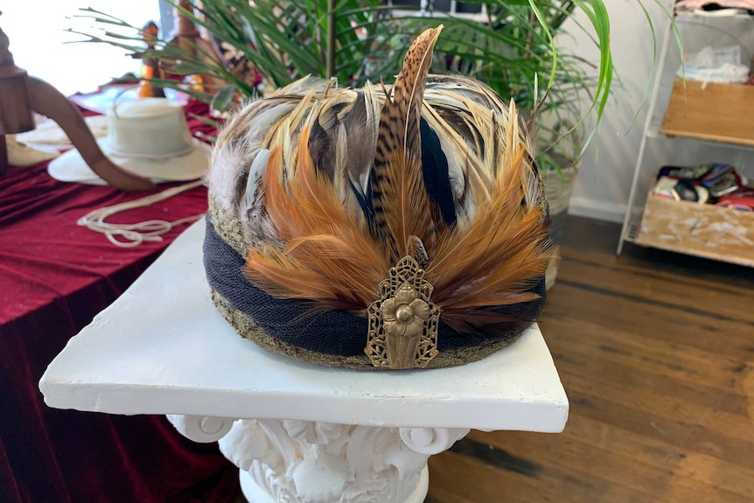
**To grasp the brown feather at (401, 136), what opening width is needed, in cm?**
Around 2.3 cm across.

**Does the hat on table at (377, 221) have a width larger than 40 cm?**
no

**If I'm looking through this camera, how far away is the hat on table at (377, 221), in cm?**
41.7 cm, roughly.

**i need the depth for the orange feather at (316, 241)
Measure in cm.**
About 41.5 cm.

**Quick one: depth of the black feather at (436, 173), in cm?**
The depth is 42.1 cm.

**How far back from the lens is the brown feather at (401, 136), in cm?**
That's 40.8 cm.

